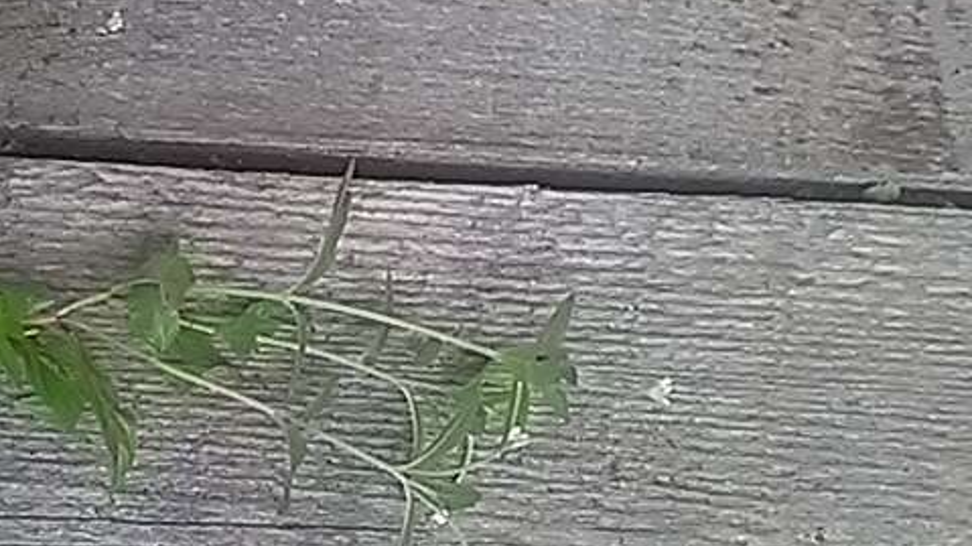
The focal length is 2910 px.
Using depth, how far is the pointed green leaf seen at [104, 408] from the thin stem seen at [270, 417]? Tell me briefly.
Around 0.045 m.
What distance is the plant cutting from the camera at? Answer in a sentence.
I'd estimate 0.605 m.
Estimate depth: the spot at pixel [380, 469]. Tell me briefly.
0.629 m from the camera.
How far is the plant cutting seen at [181, 350] from the spot at pixel [339, 374]? Tell me briefly.
About 0.040 m, straight-line.
how far is it the spot at pixel [303, 293] to the spot at pixel [784, 23]
Tell me briefly.
~0.128 m
